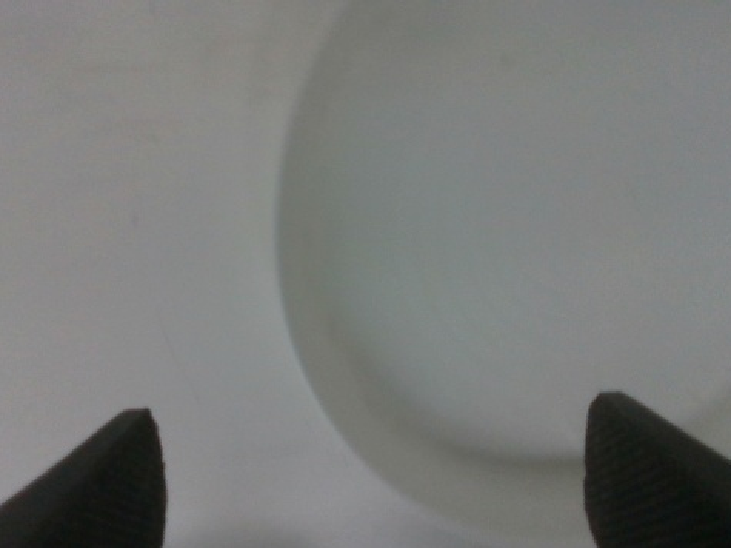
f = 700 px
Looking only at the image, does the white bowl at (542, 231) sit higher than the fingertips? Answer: yes
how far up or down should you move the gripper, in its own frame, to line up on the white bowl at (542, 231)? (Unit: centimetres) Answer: 1.6 centimetres up
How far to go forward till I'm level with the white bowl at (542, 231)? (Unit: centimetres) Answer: around 8.2 centimetres
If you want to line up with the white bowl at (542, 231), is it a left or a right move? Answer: right
